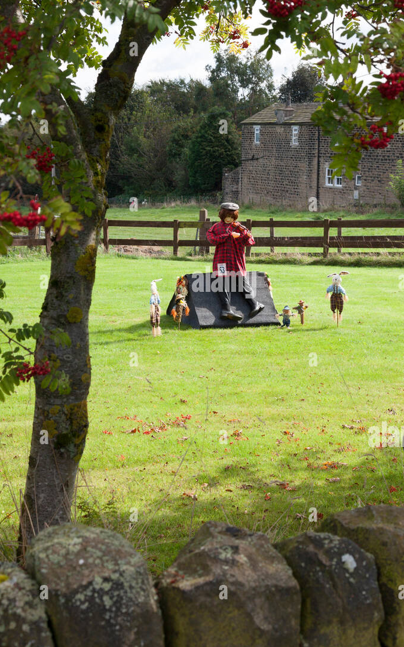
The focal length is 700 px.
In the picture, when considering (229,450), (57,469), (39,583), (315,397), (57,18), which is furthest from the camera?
(315,397)

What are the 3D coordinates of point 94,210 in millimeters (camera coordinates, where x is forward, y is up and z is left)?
(3775, 609, 576)

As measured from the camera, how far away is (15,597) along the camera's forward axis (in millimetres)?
2216

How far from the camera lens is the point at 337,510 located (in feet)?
17.6

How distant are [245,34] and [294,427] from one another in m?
3.93

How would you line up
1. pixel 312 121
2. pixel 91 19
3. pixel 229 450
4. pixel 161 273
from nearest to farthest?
pixel 312 121 < pixel 91 19 < pixel 229 450 < pixel 161 273

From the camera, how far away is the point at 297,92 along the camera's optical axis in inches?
2300

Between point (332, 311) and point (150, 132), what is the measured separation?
45643 mm

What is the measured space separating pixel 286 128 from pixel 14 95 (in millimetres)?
41891

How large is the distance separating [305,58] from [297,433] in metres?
4.45

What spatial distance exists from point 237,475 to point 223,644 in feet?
12.7

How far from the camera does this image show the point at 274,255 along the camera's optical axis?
22.6m

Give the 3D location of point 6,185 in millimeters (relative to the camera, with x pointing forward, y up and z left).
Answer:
(2461, 482, 681)

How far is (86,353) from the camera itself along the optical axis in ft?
12.7

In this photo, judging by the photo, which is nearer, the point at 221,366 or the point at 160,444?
the point at 160,444

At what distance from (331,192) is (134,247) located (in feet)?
60.3

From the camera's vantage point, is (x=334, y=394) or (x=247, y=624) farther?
(x=334, y=394)

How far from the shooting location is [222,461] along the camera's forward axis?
258 inches

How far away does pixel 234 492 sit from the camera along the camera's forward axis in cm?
579

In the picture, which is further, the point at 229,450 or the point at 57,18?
the point at 229,450

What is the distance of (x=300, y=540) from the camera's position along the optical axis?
262cm

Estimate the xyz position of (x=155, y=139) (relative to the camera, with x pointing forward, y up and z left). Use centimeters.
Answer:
(5463, 1437, 361)

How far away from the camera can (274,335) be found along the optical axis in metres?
11.9
